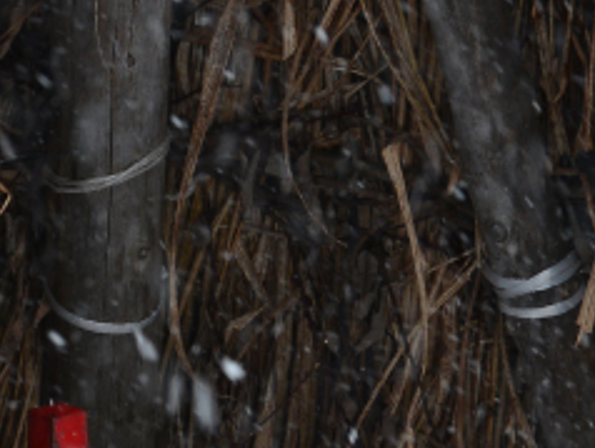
lens-to-rope tie seen at (111, 178) distance	2.6 m
lens-to-weathered wood seen at (478, 41) distance	2.6 m
